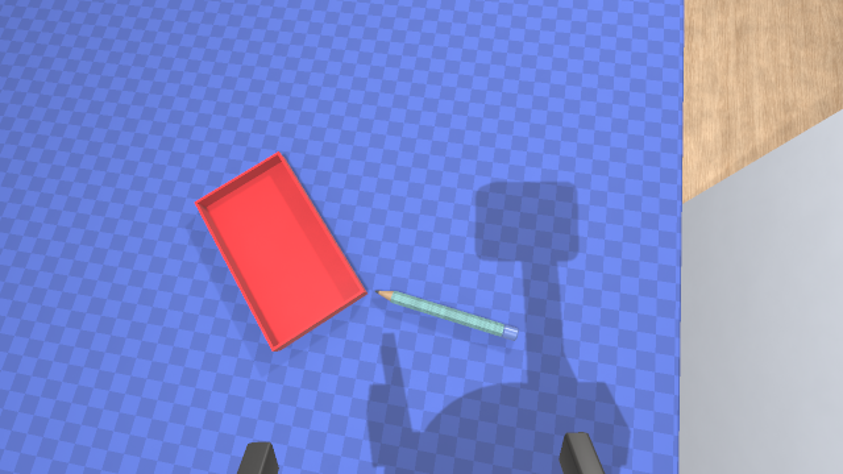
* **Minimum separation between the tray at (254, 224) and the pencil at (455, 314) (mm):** 6
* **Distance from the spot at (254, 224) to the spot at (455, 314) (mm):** 162
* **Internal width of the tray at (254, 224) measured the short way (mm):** 68
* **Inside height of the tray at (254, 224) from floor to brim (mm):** 11
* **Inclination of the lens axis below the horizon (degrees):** 75
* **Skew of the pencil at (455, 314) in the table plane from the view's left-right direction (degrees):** 17
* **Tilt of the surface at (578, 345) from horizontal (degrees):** 0
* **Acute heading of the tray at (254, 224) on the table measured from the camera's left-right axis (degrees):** 57
